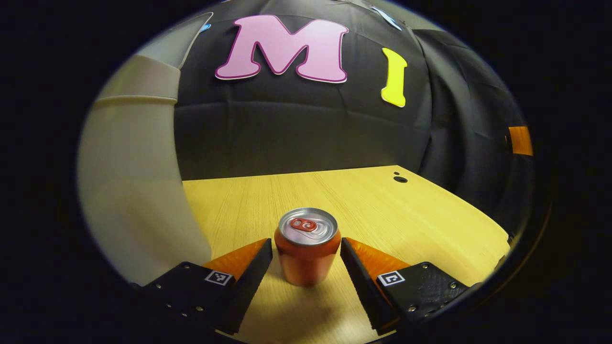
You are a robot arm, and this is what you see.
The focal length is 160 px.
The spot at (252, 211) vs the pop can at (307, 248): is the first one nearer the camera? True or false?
False

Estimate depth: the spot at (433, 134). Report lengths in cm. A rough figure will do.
Roughly 58 cm

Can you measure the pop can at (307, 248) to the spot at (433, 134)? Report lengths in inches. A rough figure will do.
Roughly 35 in

